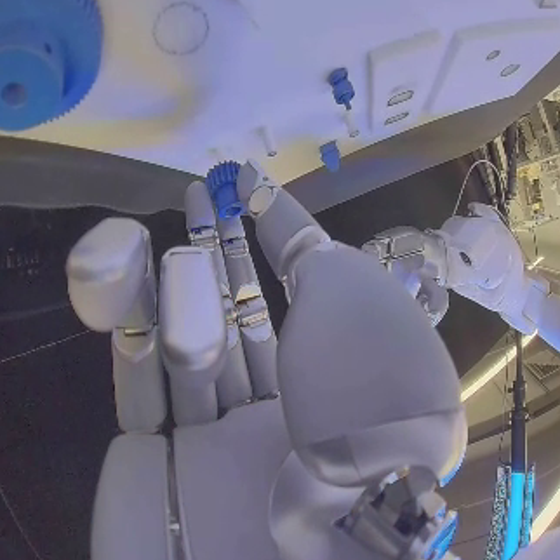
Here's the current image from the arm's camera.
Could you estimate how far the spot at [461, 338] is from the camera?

42.3 in

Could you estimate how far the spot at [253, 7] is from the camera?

2.8 in

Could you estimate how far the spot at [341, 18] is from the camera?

3.3 in

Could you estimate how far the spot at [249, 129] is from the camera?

6.5 in

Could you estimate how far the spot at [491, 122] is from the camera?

10.6 in

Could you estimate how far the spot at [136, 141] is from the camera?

4.9 in

